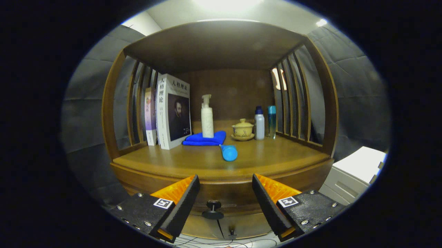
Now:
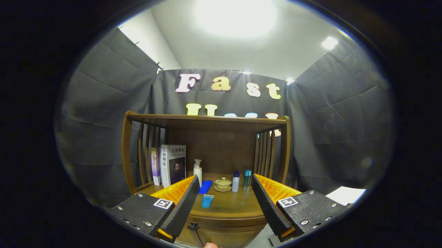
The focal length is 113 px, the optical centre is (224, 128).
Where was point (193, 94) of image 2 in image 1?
hidden
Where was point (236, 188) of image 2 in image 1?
[262, 132]
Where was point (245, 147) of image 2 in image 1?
[261, 85]
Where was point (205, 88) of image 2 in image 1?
hidden
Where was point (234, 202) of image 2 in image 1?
[268, 147]
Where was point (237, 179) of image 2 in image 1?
[261, 117]
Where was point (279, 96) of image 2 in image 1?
hidden
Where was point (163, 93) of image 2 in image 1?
hidden
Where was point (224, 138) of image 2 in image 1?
[234, 76]
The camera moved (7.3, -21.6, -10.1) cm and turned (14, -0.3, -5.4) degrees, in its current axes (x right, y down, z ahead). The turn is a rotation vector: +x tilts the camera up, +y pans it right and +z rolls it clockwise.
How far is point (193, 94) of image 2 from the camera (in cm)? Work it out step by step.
Same point in image 1: hidden, so can't triangulate
Depth by eye ≈ 113.0 cm
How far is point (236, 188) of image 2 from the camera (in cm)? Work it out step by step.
Same point in image 1: (262, 132)
Lens distortion: too large to triangulate
Depth by eye ≈ 46.9 cm
